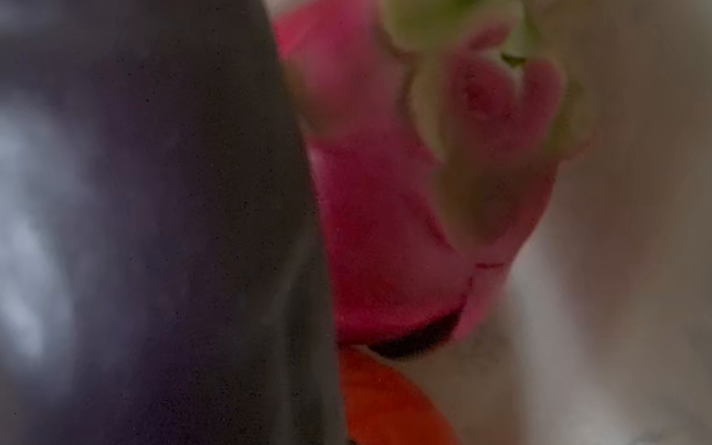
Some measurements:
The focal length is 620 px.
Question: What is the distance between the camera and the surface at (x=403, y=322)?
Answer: 15.4 centimeters.

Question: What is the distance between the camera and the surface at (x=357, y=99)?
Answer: 13.3 centimeters.

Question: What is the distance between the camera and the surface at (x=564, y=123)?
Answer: 14.4 centimeters.

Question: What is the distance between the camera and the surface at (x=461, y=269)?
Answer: 14.9 centimeters.

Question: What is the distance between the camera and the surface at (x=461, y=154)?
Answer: 13.8 centimeters.

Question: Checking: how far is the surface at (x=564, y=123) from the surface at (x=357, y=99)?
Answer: 4.4 centimeters.

